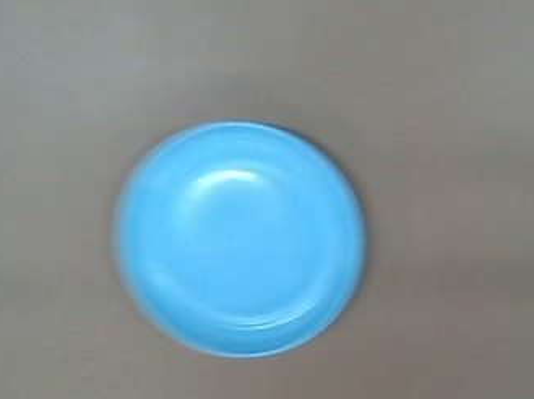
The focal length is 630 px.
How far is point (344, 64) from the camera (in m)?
0.511
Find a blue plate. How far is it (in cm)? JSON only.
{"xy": [241, 239], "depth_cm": 54.2}
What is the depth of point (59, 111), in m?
0.520
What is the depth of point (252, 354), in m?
0.543
